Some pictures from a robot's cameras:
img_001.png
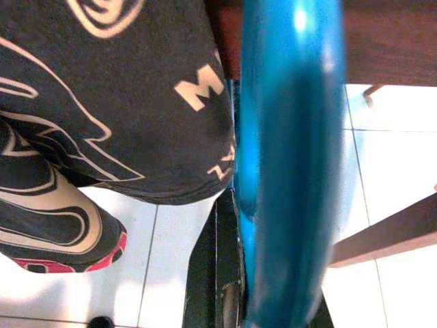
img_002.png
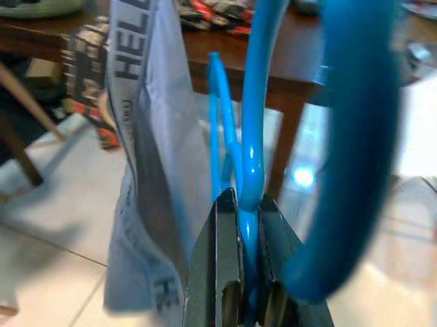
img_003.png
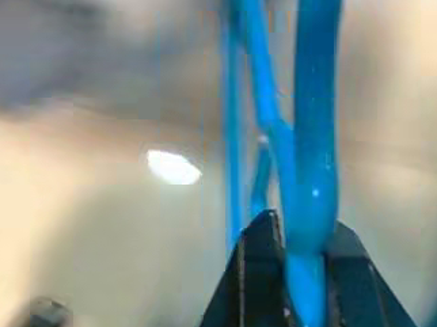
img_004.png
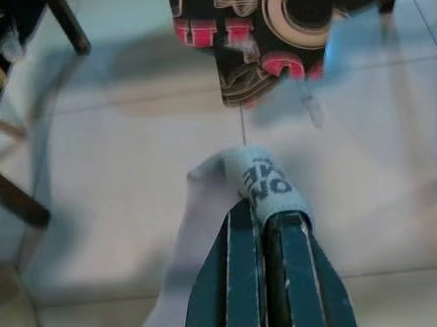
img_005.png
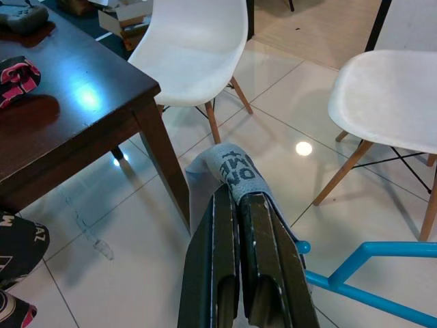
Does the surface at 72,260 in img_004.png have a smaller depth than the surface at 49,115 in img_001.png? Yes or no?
No.

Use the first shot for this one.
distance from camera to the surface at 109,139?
~10 centimeters.

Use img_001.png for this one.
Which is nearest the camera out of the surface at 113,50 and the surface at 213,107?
The surface at 113,50.

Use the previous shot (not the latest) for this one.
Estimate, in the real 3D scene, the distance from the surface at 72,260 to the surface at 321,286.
~94 centimeters.

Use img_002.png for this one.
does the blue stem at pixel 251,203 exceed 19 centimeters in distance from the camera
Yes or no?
No.

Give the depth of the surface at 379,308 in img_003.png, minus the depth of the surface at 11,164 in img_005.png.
-29 centimeters.

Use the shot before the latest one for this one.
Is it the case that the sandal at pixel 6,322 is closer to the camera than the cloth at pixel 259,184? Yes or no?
No.

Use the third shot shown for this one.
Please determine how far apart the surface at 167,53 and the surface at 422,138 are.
~43 centimeters.

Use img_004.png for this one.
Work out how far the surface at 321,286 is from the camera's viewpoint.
~7 centimeters.

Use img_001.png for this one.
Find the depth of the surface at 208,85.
~9 centimeters.

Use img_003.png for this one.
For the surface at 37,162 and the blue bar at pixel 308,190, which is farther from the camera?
The surface at 37,162.

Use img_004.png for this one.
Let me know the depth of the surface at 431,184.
~87 centimeters.

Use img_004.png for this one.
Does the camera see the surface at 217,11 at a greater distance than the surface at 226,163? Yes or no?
Yes.

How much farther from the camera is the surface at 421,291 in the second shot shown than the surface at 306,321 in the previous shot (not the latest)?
75 centimeters.

